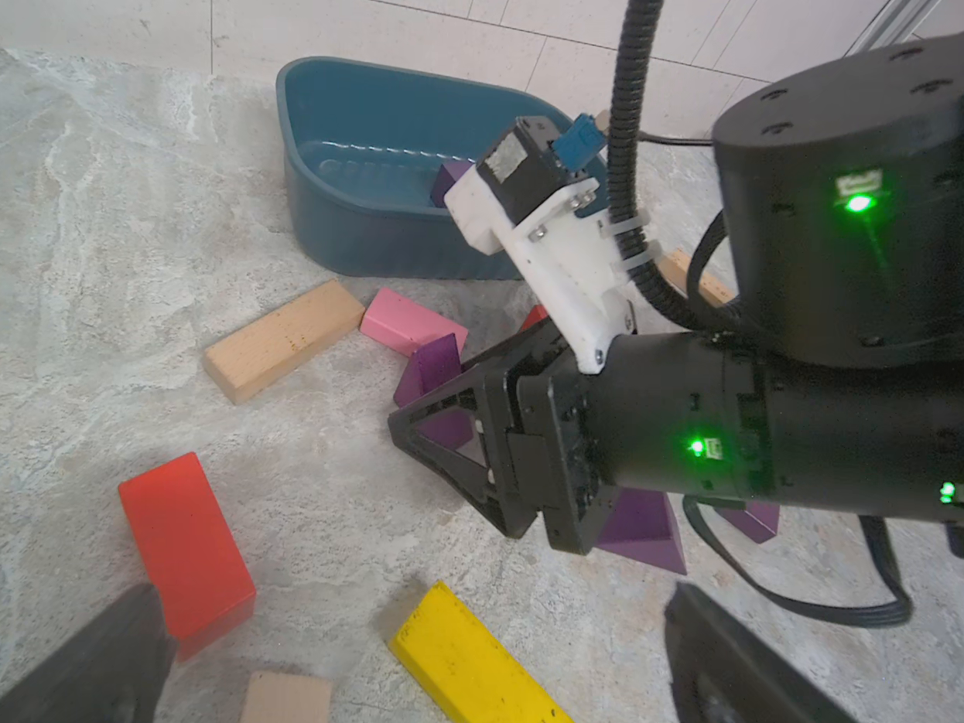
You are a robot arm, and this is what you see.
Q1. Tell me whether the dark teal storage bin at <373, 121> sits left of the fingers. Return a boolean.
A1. true

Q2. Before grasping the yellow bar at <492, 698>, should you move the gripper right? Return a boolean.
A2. true

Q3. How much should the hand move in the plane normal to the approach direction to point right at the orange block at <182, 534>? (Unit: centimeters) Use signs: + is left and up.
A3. [9.2, -8.0]

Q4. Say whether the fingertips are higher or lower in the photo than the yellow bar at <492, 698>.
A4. higher

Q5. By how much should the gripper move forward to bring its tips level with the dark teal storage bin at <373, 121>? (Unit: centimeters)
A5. 38.4

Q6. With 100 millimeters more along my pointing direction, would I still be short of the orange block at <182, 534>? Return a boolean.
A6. false

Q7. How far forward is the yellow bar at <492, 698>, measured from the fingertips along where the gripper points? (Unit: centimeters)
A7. 5.1

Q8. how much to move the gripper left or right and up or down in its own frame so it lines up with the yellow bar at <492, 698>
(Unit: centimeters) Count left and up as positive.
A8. [-2.6, -13.5]

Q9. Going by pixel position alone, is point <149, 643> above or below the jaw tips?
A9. below

